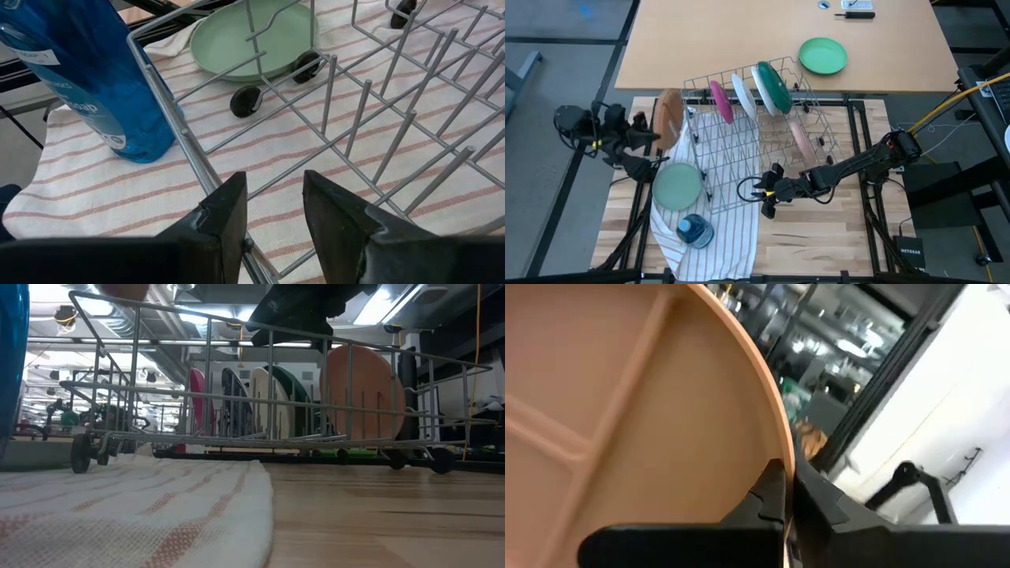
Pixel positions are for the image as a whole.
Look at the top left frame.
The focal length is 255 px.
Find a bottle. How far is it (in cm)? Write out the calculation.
Position in the image: (94, 80)
Opposite edges: (60, 99), (128, 29)
Span in pixels = √((128 − 60)² + (99 − 29)²) = 98 px
Actual span ≈ 9.4 cm
Distance = focal length × actual span ÷ span in pixels = 255 × 9.4 ÷ 98 = 24.5 cm
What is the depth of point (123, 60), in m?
0.235
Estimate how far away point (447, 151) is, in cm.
22.9
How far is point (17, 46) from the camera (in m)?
0.195
